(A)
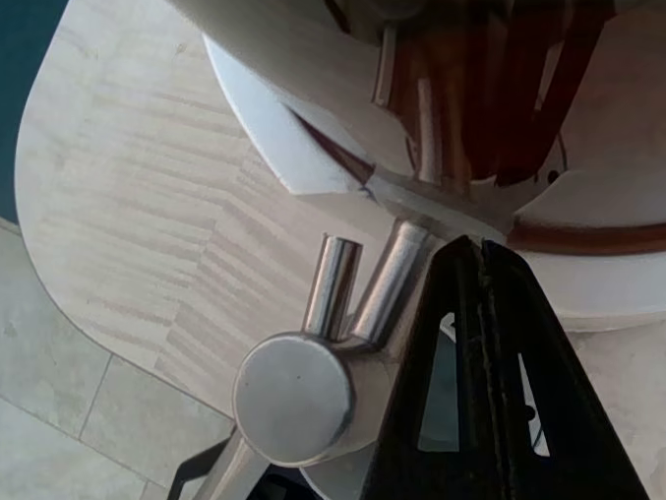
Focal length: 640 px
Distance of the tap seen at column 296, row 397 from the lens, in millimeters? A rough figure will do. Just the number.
120
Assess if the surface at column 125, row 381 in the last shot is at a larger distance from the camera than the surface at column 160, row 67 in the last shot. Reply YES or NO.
YES
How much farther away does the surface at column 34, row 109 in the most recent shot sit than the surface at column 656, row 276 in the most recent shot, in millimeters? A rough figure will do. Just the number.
388
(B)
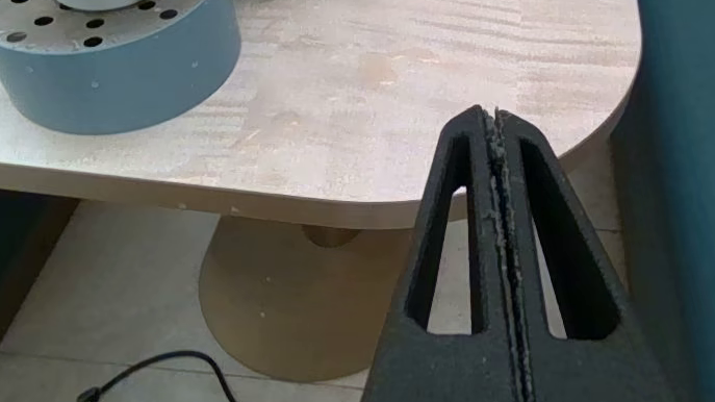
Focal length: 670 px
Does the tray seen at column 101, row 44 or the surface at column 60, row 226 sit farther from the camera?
surface at column 60, row 226
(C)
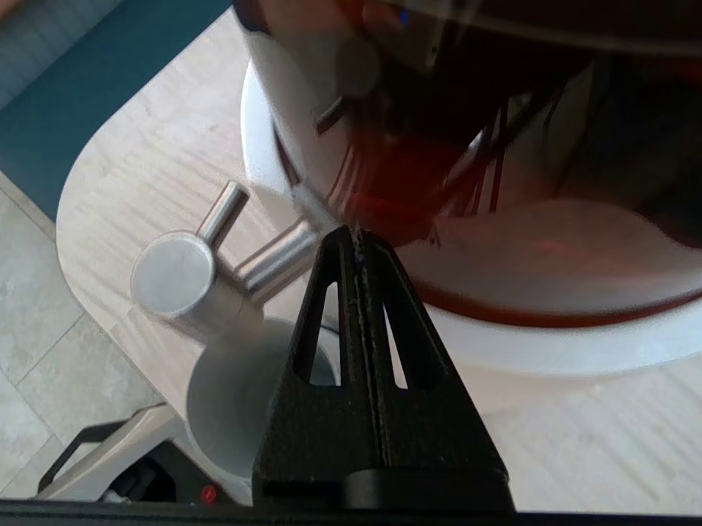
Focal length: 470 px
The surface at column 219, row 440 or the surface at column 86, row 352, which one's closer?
surface at column 219, row 440
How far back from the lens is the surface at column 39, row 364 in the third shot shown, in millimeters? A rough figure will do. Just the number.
1225
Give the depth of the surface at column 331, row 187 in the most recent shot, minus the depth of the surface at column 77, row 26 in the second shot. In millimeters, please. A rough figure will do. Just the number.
-173
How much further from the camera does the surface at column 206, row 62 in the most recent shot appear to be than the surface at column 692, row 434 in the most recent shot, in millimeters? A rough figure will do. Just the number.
170
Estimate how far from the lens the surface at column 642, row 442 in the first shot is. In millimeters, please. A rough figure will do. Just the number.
325
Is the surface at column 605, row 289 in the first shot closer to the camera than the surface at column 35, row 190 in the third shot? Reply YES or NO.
YES
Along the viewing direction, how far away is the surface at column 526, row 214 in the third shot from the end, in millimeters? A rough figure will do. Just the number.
118
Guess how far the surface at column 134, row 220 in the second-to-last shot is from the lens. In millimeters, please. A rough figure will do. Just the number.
1224
